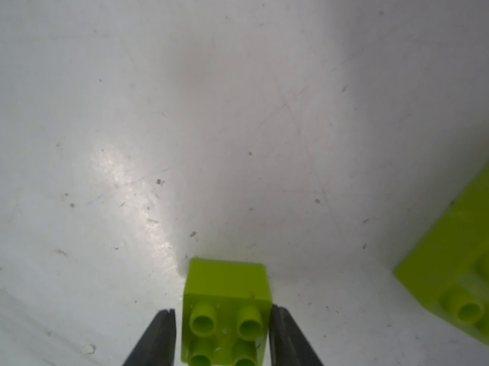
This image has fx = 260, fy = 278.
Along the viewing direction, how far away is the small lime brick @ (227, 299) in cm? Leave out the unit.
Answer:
8.9
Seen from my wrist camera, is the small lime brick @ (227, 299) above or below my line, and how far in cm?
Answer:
1.3 up
